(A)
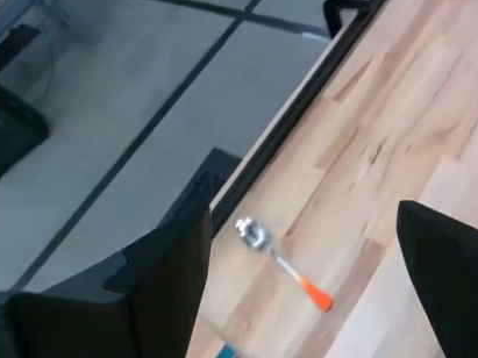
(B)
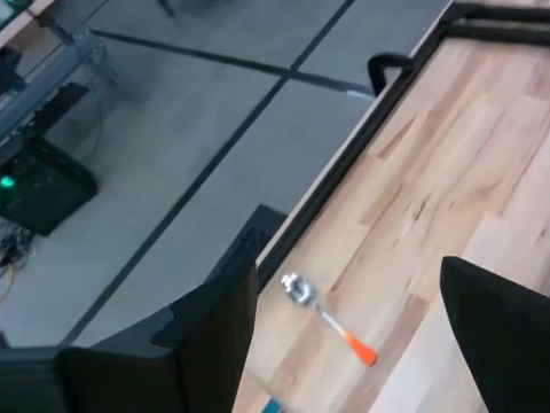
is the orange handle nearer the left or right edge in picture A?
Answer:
right
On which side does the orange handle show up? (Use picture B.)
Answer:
right
